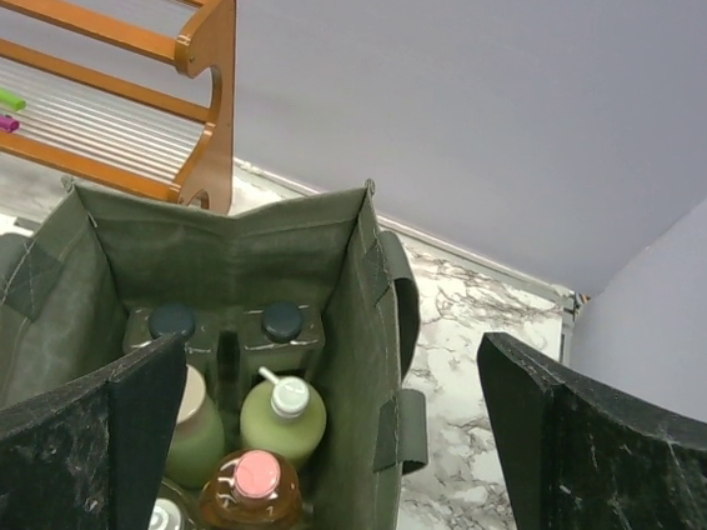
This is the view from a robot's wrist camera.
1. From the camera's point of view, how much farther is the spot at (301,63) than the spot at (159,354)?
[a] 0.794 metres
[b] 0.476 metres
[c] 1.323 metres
[b] 0.476 metres
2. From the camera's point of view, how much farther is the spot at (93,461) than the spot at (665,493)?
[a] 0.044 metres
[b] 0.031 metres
[b] 0.031 metres
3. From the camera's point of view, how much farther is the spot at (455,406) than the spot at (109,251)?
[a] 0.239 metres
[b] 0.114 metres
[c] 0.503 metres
[a] 0.239 metres
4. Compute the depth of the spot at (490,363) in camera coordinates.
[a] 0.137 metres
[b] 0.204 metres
[a] 0.137 metres
